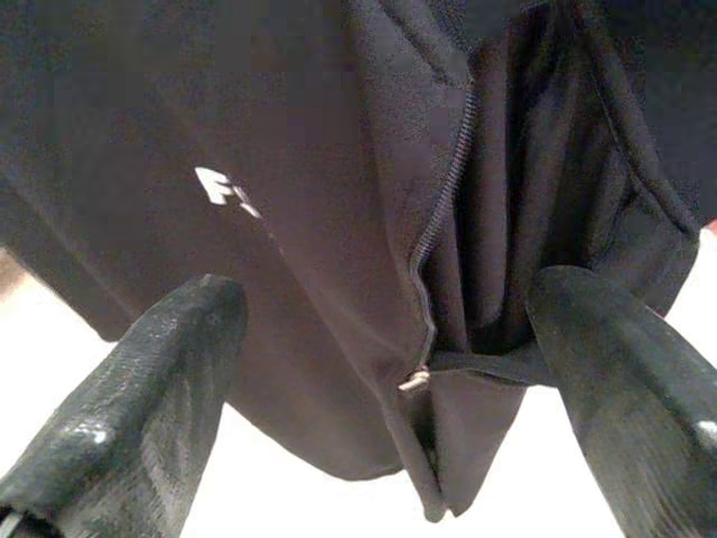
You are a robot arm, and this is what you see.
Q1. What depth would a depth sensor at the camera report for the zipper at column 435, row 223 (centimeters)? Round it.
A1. 11cm.

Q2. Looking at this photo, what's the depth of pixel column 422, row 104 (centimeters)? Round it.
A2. 9cm.

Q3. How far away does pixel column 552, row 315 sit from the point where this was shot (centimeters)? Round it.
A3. 9cm.

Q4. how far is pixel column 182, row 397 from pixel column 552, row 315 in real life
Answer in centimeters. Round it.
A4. 7cm.

